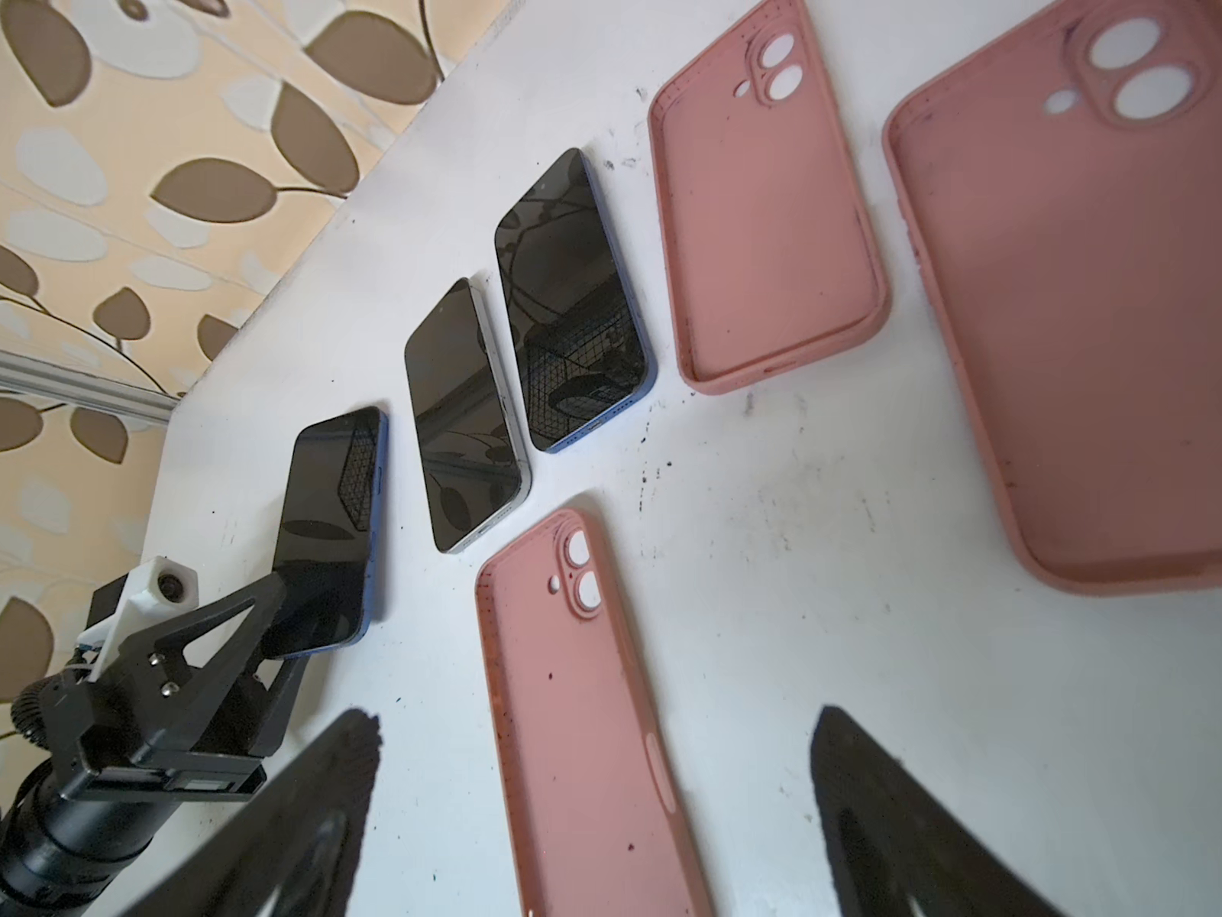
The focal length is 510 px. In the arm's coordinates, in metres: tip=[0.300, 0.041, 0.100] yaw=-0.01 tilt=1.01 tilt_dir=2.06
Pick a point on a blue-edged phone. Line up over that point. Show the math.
Blue-edged phone: pixel (584, 361)
Where the gripper would land: (759, 704)
Error right in the image ≈ -0.060 m
Error up in the image ≈ 0.133 m
Image right, in the arm's axes = (cos(yaw), sin(yaw)) = (cos(-0.01), sin(-0.01)) = (1.000, -0.010)
Image up, in the arm's axes = (-sin(yaw), cos(yaw)) = (0.010, 1.000)
Move = error right × image right + error up × image up = -0.060 × (1.000, -0.010) + 0.133 × (0.010, 1.000) = (-0.059, 0.134) m
New position = tip + move = (0.300, 0.041) + (-0.059, 0.134) = (0.241, 0.175) m
Length of the move = √((-0.059)² + 0.134²) = 0.146 m
Lined up to begin with (within 0.02 m)? 0.146 ≥ 0.02, so no
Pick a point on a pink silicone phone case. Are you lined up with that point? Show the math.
Pink silicone phone case: pixel (599, 832)
Where the gripper would land: (759, 704)
Error right in the image ≈ -0.066 m
Error up in the image ≈ -0.042 m
Image right, in the arm's axes = (cos(yaw), sin(yaw)) = (cos(-0.01), sin(-0.01)) = (1.000, -0.010)
Image up, in the arm's axes = (-sin(yaw), cos(yaw)) = (0.010, 1.000)
Move = error right × image right + error up × image up = -0.066 × (1.000, -0.010) + (-0.042) × (0.010, 1.000) = (-0.066, -0.041) m
New position = tip + move = (0.300, 0.041) + (-0.066, -0.041) = (0.234, 0.000) m
Length of the move = √((-0.066)² + (-0.041)²) = 0.078 m
Lined up (within 0.02 m)? 0.078 ≥ 0.02, so no
